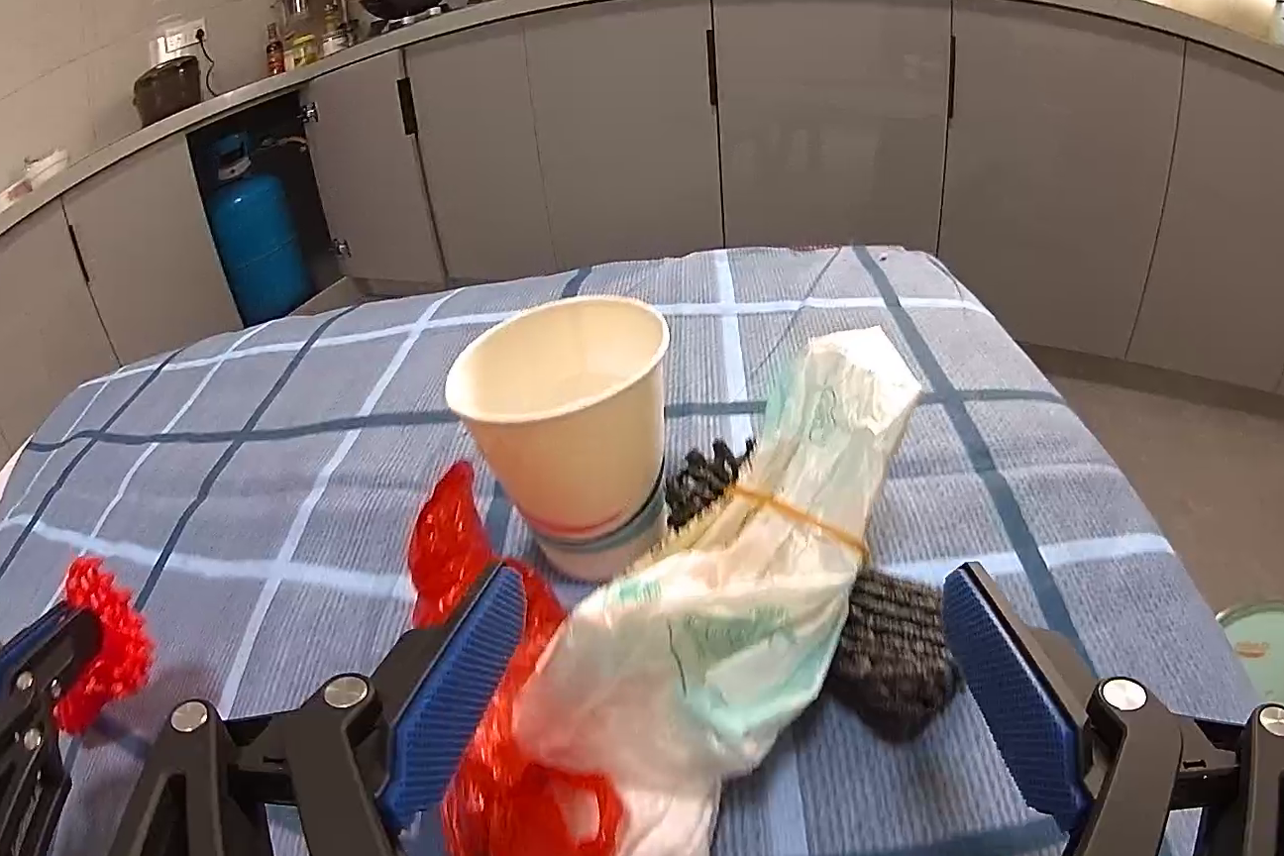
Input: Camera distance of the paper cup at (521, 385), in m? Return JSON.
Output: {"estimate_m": 0.202}
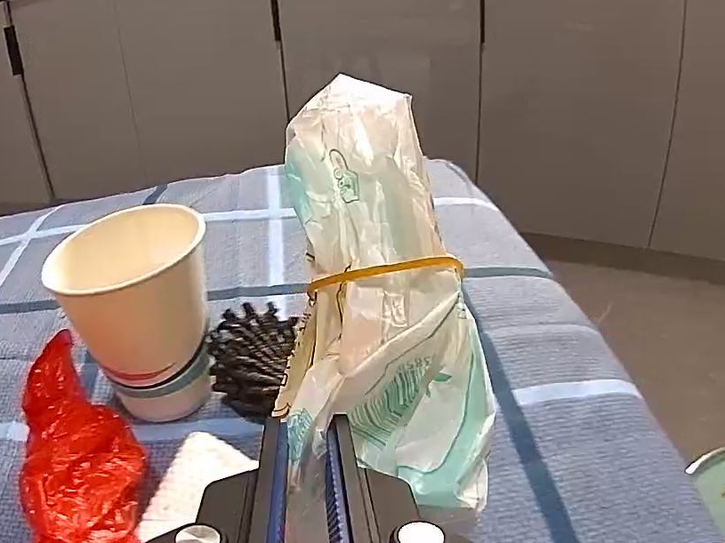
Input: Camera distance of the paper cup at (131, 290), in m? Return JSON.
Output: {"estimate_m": 0.204}
